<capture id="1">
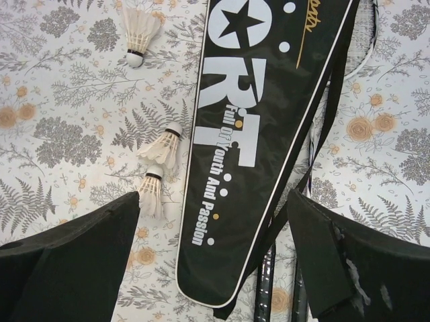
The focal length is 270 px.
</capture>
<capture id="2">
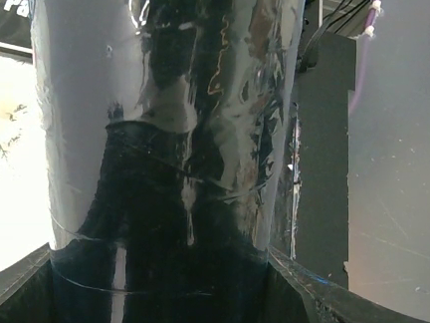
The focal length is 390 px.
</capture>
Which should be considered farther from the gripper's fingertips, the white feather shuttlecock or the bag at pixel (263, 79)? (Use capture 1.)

bag

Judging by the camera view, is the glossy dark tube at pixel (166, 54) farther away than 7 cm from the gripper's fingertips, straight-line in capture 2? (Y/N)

Y

